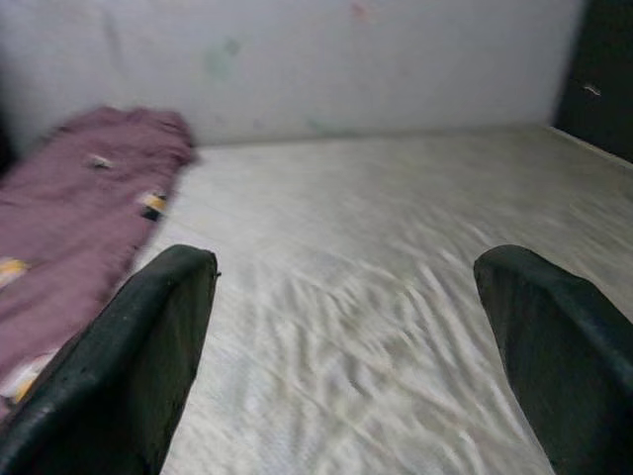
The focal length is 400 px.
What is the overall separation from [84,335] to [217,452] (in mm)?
460

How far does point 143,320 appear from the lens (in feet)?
0.216

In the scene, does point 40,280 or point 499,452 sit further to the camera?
point 40,280

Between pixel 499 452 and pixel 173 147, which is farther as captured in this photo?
pixel 173 147

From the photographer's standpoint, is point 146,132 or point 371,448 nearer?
point 371,448

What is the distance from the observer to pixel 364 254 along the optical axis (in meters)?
0.774

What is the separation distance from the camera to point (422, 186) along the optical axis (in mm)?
1028

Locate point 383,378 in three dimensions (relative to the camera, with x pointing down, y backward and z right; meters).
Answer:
(0.189, -0.532, 0.086)

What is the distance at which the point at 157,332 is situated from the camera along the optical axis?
2.66 inches

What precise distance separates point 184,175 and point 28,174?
1.230 feet

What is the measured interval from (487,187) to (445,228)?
0.807ft

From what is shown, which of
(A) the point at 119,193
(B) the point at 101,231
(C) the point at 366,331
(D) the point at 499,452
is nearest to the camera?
(D) the point at 499,452

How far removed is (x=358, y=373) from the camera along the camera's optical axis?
0.540 meters

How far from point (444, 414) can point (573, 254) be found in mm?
462

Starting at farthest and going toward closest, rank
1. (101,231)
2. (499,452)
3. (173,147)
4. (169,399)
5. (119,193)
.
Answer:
(173,147)
(119,193)
(101,231)
(499,452)
(169,399)

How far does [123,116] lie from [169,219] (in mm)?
510

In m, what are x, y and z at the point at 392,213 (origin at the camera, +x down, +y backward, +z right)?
(-0.046, -0.909, 0.167)

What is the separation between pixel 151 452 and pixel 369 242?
75.4cm

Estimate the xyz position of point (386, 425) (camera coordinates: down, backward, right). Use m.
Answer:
(0.223, -0.475, 0.081)

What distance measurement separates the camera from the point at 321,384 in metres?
0.526

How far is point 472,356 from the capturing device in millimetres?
558

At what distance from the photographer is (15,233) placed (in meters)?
0.848

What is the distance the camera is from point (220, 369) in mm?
552
